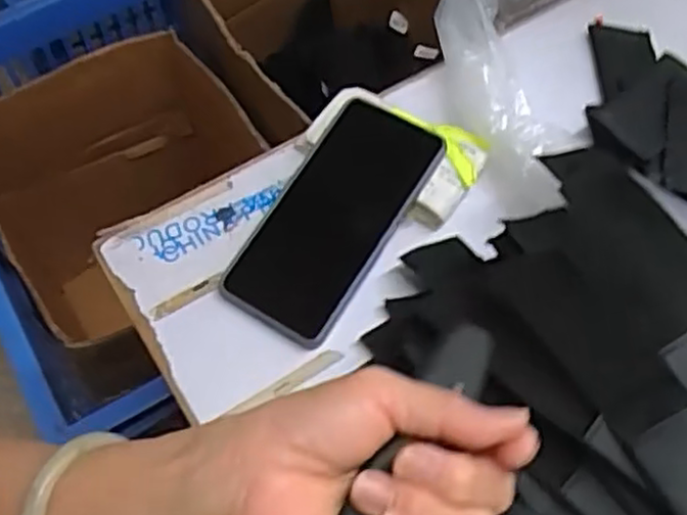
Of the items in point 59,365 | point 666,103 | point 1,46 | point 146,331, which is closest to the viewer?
point 146,331

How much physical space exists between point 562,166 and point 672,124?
4.46 inches

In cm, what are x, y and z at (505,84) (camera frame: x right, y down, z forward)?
(11.4, -12.2, 51.9)

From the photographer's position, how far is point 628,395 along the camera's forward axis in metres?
0.347

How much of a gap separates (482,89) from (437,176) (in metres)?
0.086

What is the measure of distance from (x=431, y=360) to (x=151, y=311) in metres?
0.213

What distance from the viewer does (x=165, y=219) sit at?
0.492 m

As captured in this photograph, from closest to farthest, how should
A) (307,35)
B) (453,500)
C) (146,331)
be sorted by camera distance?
(453,500), (146,331), (307,35)

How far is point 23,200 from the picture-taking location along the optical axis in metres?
1.102

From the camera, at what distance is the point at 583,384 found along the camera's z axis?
13.85 inches

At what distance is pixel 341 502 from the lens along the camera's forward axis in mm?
272

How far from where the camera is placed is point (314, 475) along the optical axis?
0.272m

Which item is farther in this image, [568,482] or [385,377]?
[568,482]

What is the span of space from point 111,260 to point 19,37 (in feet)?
2.265

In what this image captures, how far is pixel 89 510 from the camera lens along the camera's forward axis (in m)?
0.286

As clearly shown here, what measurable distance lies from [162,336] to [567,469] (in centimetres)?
24.6

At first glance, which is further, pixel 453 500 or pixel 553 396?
pixel 553 396

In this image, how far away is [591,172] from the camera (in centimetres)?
43.5

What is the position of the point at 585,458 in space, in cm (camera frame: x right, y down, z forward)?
(11.9, 9.9, 36.2)

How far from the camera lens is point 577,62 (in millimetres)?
583

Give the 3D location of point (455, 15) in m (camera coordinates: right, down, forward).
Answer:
(0.081, -0.176, 0.532)

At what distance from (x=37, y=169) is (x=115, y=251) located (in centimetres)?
69.2
